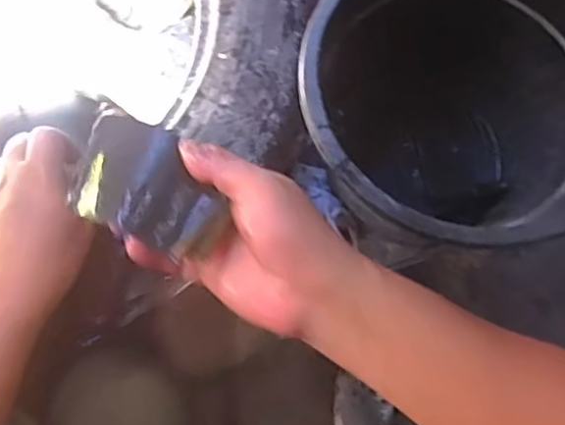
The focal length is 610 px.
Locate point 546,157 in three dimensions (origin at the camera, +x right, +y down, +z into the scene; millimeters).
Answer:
(285, -61, 668)

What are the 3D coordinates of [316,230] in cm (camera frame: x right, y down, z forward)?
(1.9, 1.0, 34.9)

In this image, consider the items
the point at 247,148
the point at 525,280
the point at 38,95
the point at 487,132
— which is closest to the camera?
the point at 247,148

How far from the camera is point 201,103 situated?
0.60 meters

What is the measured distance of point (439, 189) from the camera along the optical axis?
79.6 cm

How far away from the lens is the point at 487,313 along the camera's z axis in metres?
1.52

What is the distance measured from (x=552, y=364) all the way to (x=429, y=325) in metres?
0.07

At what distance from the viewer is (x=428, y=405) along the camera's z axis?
36.5 cm

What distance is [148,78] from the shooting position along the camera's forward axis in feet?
2.45

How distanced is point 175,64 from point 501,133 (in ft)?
1.41

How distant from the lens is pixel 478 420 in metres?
0.36

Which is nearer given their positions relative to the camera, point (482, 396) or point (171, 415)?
point (482, 396)

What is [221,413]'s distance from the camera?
527 mm

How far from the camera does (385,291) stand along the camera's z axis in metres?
0.35

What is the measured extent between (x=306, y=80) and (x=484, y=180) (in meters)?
0.35

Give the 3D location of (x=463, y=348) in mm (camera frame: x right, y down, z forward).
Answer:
(99, 74, 346)

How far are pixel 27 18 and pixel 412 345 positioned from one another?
2.175ft

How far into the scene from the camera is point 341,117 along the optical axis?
77.4 cm

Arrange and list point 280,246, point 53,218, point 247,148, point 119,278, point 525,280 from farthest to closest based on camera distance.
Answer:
1. point 525,280
2. point 247,148
3. point 119,278
4. point 53,218
5. point 280,246

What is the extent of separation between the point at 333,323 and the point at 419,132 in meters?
0.48

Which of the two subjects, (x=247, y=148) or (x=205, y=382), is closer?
(x=205, y=382)

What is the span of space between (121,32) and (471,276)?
1082 millimetres

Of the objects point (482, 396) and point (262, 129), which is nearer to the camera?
point (482, 396)
